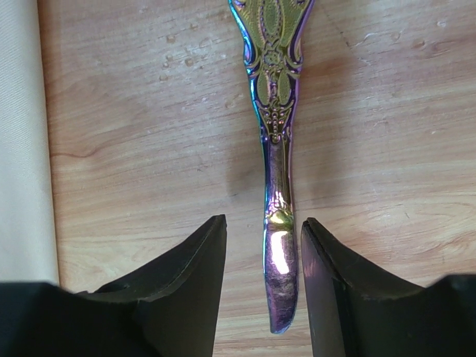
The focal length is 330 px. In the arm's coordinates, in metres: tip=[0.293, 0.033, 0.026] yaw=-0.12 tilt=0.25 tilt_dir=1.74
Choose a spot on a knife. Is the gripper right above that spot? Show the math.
Knife: pixel (278, 155)
Where the gripper would land: (262, 223)
Error right in the picture ≈ 0.006 m
Error up in the picture ≈ 0.033 m
Picture right, in the arm's axes = (cos(yaw), sin(yaw)) = (cos(-0.12), sin(-0.12)) = (0.993, -0.120)
Picture up, in the arm's axes = (-sin(yaw), cos(yaw)) = (0.120, 0.993)
Move = error right × picture right + error up × picture up = 0.006 × (0.993, -0.120) + 0.033 × (0.120, 0.993) = (0.010, 0.032) m
Goal = tip + move = (0.293, 0.033) + (0.010, 0.032) = (0.303, 0.065) m
Length of the move = √(0.010² + 0.032²) = 0.034 m
Lined up (within 0.02 m)? 0.034 ≥ 0.02, so no
